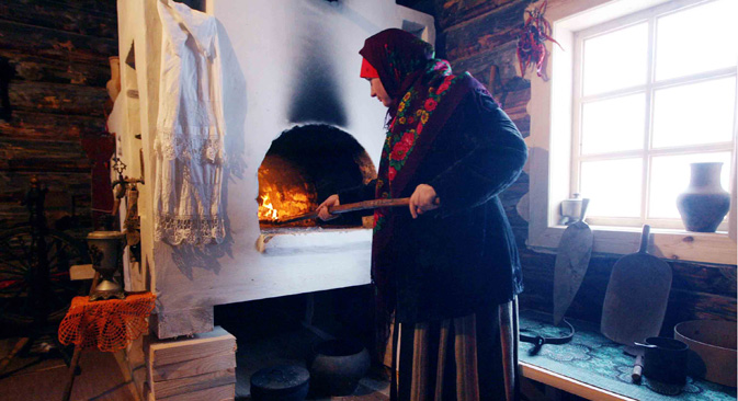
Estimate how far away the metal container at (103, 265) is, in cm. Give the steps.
Endpoints: (106, 231), (106, 299)
True size ≈ 33.4 cm
Apparent size = 299 - 231 = 68 px
Focal length ≈ 410 px
Depth = focal length * true size / apparent size = 410 * 33.4 / 68 = 201.4 cm
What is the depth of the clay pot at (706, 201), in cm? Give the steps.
Endpoints: (706, 161), (705, 233)
True size ≈ 31.4 cm
Apparent size = sqrt((706 - 705)^2 + (233 - 161)^2) = 72 px
Depth = focal length * true size / apparent size = 410 * 31.4 / 72 = 178.8 cm
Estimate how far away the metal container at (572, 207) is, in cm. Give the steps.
Endpoints: (572, 194), (572, 223)
True size ≈ 15.9 cm
Apparent size = 223 - 194 = 29 px
Depth = focal length * true size / apparent size = 410 * 15.9 / 29 = 224.8 cm
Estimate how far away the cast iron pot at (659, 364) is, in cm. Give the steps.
Endpoints: (636, 345), (687, 345)
True size ≈ 19.0 cm
Apparent size = 687 - 636 = 51 px
Depth = focal length * true size / apparent size = 410 * 19.0 / 51 = 152.7 cm
